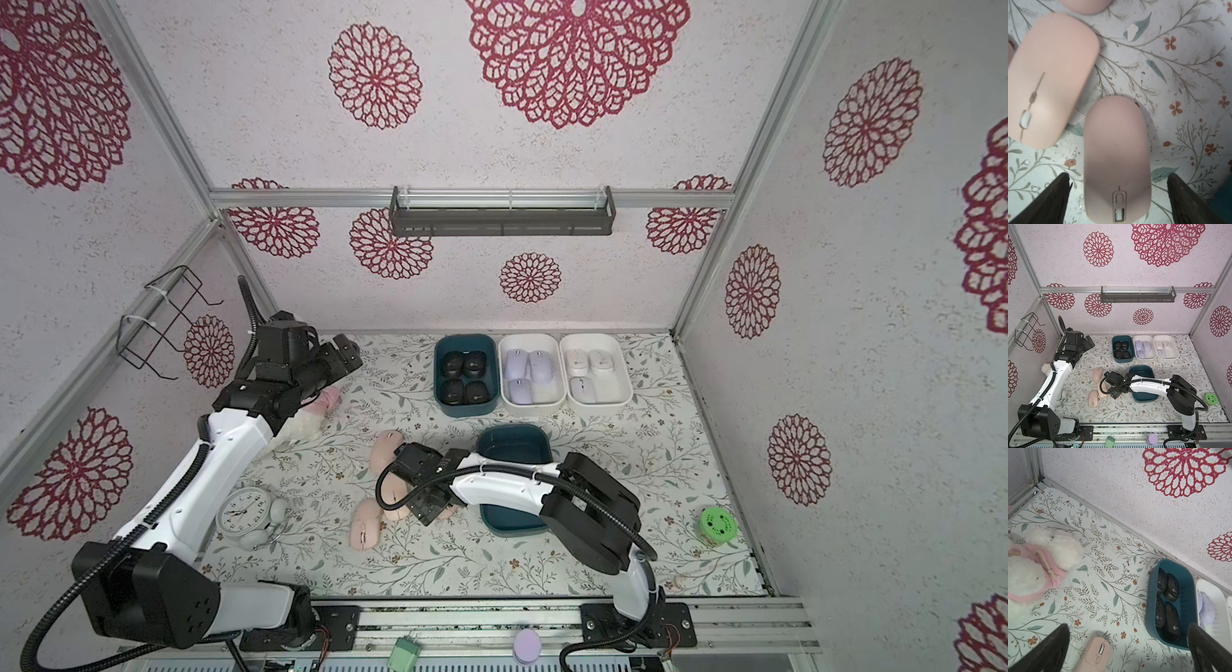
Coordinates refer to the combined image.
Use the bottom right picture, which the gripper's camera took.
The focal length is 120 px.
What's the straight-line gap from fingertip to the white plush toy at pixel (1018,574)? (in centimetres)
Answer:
16.1 centimetres
